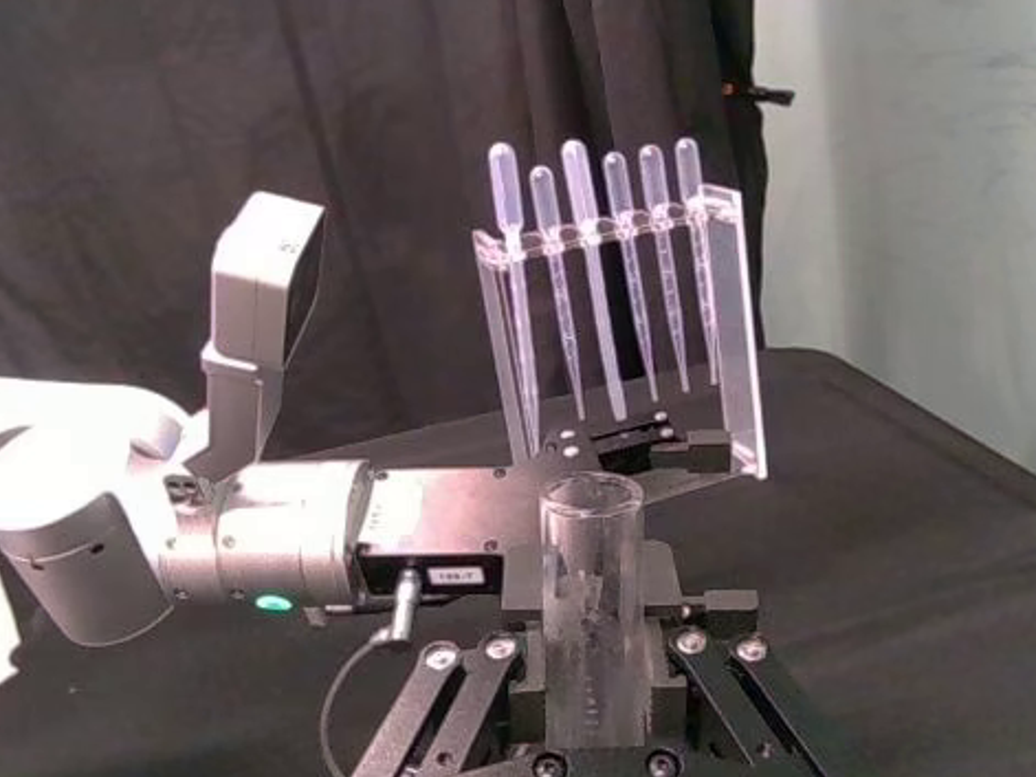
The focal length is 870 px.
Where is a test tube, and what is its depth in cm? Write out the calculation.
Location: (597, 573)
Endpoints: (542, 612), (643, 608)
Size in the image = sqrt((643 - 542)**2 + (612 - 608)**2) = 101 px
True size ~ 1.7 cm
Depth = focal length * true size / size in the image = 870 * 1.7 / 101 = 14.6 cm
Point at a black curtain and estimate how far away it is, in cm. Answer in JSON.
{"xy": [157, 58], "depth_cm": 113.3}
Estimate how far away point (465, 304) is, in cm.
122.5
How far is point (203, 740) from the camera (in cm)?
41.8
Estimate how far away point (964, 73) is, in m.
0.913
